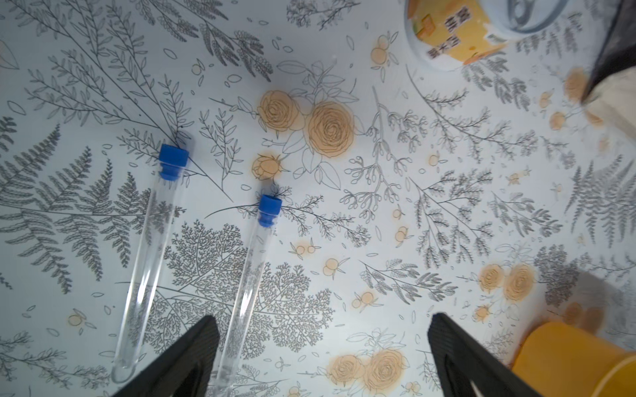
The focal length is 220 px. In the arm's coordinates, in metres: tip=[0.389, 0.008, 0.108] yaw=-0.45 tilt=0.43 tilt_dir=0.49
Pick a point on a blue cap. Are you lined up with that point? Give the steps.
Blue cap: at (173, 156)
Spot straight below the gripper: (292, 250)
Offset right in the image ~ -0.075 m
Offset up in the image ~ 0.068 m
Image right, in the arm's axes = (cos(yaw), sin(yaw)) = (cos(-0.45), sin(-0.45)) = (0.900, -0.435)
Image up, in the arm's axes = (-sin(yaw), cos(yaw)) = (0.435, 0.900)
Move = offset right * image right + offset up * image up = -0.075 * (0.900, -0.435) + 0.068 * (0.435, 0.900) = (-0.038, 0.094) m
New position = tip + move = (0.389, 0.008) + (-0.038, 0.094) = (0.351, 0.102) m
Distance to move = sqrt((-0.038)**2 + 0.094**2) = 0.101 m
Lined up (within 0.02 m)? 0.101 >= 0.02, so no
